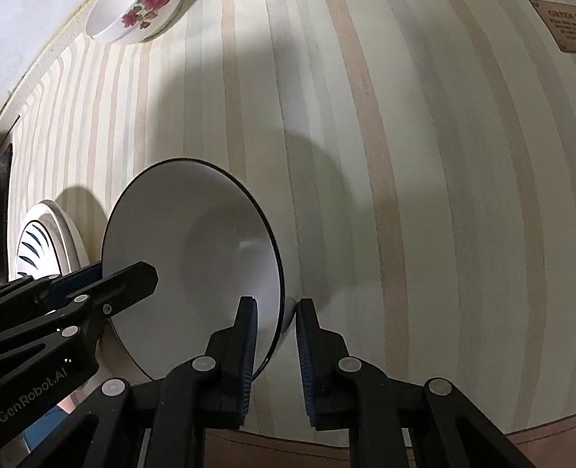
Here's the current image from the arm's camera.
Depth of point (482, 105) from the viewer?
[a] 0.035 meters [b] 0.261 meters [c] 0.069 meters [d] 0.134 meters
[d] 0.134 meters

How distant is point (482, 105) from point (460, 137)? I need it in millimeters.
27 millimeters.

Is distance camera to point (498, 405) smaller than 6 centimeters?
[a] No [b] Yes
[a] No

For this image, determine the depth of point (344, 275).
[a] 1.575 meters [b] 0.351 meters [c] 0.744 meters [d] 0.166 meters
[d] 0.166 meters

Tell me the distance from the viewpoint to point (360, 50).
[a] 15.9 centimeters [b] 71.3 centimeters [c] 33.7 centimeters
[a] 15.9 centimeters

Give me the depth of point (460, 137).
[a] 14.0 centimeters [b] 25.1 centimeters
[a] 14.0 centimeters

